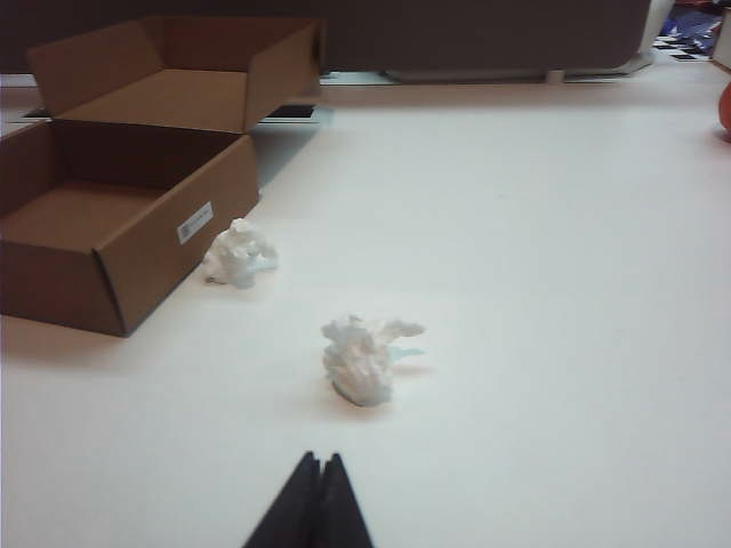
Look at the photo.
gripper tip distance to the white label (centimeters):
30.2
